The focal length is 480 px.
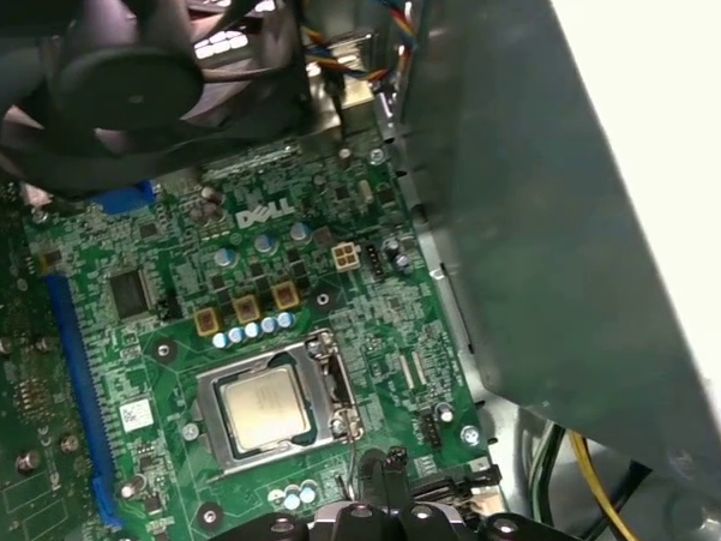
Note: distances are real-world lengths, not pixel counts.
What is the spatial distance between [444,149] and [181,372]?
0.481ft

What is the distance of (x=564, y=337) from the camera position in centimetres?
11.7

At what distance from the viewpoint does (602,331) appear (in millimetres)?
97

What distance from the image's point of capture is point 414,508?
111mm

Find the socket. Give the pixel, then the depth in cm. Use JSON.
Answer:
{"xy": [329, 400], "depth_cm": 20.7}

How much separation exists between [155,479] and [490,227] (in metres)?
0.176

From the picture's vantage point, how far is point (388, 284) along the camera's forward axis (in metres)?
0.216

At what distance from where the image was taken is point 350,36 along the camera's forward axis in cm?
18.7

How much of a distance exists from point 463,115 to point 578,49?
60 mm

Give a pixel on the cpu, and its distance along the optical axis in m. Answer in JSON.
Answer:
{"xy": [264, 408], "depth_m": 0.202}

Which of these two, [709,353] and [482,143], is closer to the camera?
[709,353]

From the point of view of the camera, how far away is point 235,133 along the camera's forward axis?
16.7 cm

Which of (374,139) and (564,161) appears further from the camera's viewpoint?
(374,139)

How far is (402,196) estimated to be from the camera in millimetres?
222

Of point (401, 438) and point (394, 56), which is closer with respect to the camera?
point (394, 56)

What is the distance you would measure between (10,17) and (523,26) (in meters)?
0.106

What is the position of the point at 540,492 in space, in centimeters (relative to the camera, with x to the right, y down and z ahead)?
(7.6, 9.3, 19.8)

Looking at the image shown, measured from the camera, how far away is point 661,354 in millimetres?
80

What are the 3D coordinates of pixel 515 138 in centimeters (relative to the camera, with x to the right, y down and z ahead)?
(3.6, -3.0, 11.0)
